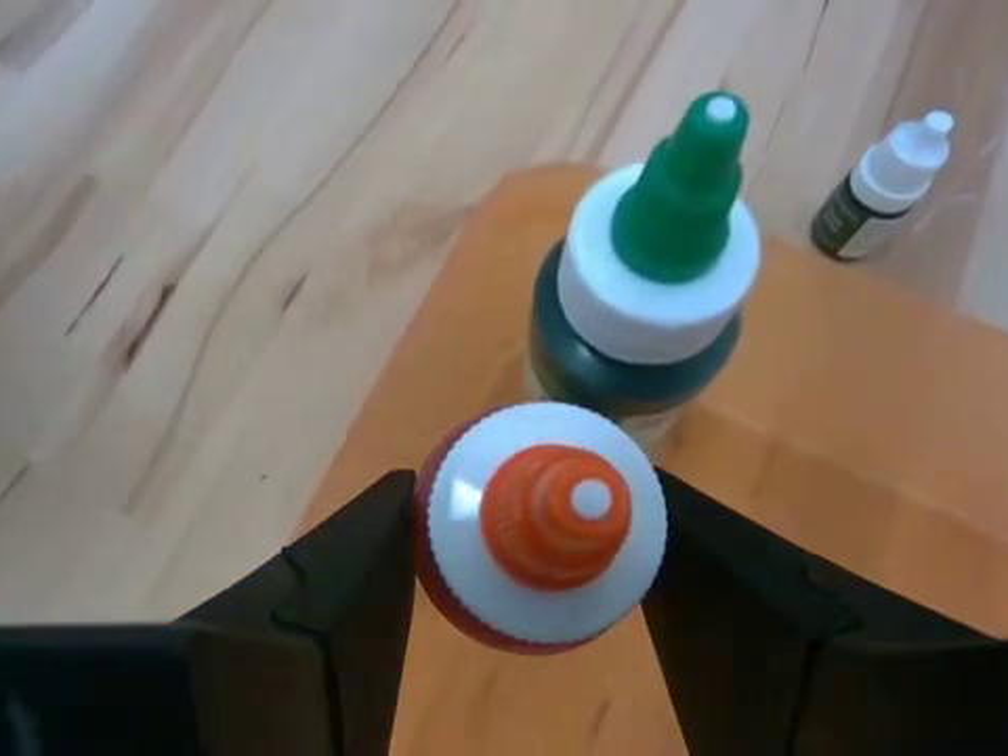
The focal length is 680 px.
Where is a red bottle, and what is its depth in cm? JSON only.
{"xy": [538, 526], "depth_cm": 7.6}
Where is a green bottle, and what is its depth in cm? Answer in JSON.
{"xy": [649, 284], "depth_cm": 9.0}
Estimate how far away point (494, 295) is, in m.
0.206
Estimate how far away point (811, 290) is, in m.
0.203
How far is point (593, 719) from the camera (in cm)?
16.4
